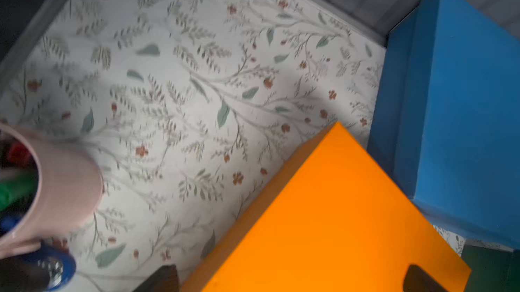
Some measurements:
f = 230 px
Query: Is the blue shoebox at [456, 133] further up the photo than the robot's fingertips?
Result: Yes.
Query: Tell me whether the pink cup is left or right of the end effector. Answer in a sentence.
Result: Aligning the TCP with the pink cup requires a shift to the left.
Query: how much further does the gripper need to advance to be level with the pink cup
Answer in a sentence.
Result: The remaining forward travel before the fingers are even with the pink cup is 0.110 metres.
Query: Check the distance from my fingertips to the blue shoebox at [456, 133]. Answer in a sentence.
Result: From the fingertips, the distance to the blue shoebox at [456, 133] comes to 0.337 metres.
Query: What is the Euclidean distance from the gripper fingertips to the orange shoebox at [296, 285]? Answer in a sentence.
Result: The Euclidean distance from the gripper fingertips to the orange shoebox at [296, 285] is 0.154 metres.
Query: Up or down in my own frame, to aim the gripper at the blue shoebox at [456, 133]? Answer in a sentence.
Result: In the end effector's frame, the vertical direction toward the blue shoebox at [456, 133] is down.
